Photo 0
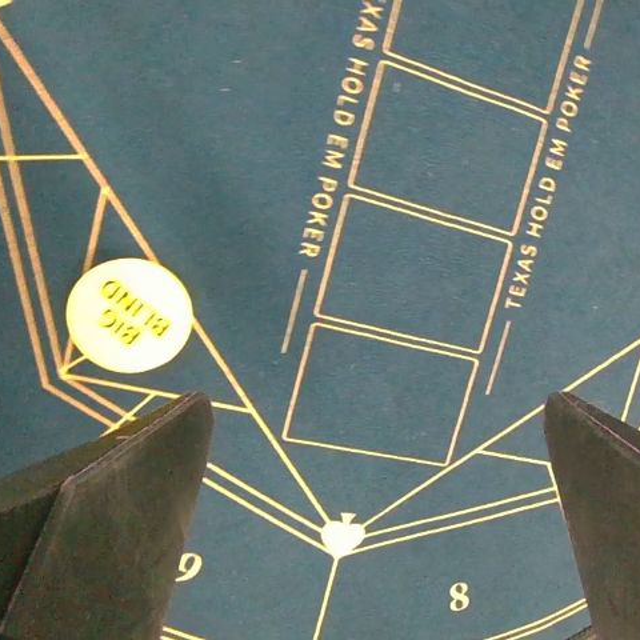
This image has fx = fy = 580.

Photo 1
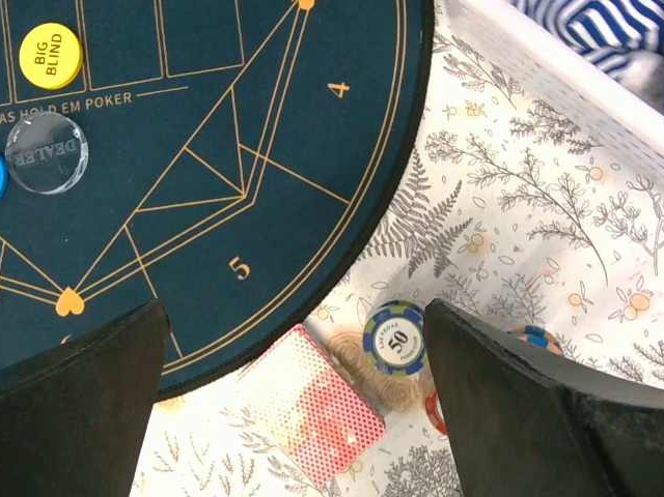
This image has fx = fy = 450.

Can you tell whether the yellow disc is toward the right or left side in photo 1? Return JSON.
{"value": "left"}
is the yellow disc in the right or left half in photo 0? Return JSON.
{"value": "left"}
